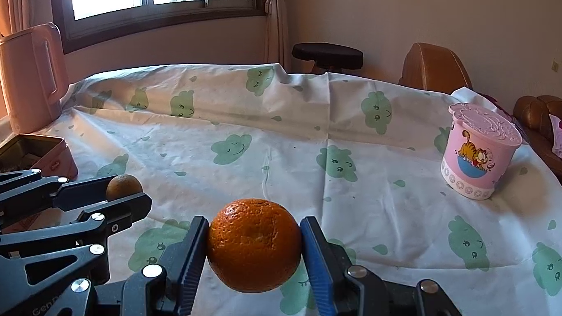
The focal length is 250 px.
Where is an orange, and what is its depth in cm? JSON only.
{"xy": [255, 244], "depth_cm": 9.9}
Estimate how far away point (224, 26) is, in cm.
174.0
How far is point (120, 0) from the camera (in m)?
1.102
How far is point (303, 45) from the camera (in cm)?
196.1
